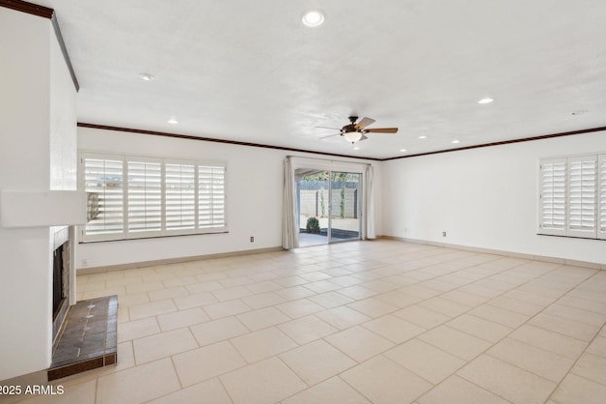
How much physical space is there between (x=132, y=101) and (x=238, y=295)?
2.93 meters

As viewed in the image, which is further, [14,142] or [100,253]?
[100,253]

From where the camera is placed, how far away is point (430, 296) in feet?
12.6

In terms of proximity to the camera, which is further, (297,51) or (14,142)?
(297,51)

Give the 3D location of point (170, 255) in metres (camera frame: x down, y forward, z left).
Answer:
(1.06, 5.57, 2.62)

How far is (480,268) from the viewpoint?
5.33 metres

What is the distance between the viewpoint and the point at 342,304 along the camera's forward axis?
3523mm

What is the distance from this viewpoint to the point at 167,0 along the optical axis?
181 cm

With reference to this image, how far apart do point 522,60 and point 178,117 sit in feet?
14.3

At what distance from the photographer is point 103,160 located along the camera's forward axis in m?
4.91

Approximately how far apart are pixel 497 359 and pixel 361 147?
205 inches

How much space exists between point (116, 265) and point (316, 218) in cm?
498

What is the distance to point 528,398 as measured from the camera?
1.89 meters

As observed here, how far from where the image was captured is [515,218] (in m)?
6.14

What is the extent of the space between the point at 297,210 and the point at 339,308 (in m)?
4.24

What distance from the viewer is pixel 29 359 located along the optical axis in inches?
75.7

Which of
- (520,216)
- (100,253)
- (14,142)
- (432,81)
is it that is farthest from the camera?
(520,216)

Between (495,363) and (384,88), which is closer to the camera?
(495,363)

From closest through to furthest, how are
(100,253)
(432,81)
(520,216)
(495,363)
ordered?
(495,363) < (432,81) < (100,253) < (520,216)

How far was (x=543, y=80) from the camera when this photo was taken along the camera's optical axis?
3019mm

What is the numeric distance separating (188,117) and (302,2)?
316 cm

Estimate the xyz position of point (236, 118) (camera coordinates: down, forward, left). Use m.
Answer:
(-1.32, 4.47, 1.05)

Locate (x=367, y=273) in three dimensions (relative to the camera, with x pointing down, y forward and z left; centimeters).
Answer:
(126, 500, -113)
